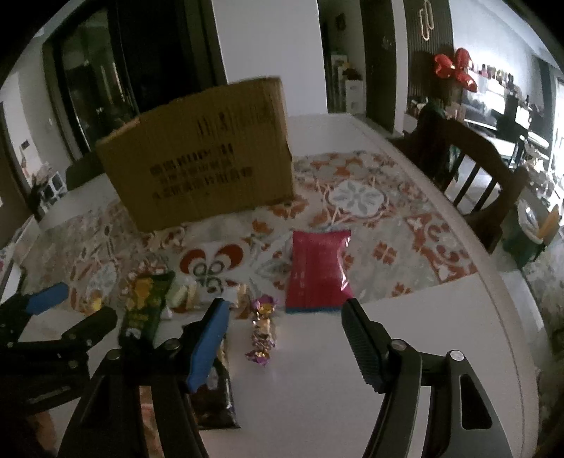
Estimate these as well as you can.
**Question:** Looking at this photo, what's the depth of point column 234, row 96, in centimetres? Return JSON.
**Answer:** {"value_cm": 16.6}

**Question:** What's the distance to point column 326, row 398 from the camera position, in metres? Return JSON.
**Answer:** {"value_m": 0.121}

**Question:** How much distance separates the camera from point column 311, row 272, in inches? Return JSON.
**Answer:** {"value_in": 6.9}

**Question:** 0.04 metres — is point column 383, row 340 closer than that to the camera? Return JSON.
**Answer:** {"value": false}

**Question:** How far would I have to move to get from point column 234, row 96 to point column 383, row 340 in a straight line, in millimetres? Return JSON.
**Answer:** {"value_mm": 218}

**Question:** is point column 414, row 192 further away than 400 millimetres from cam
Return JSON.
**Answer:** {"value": false}

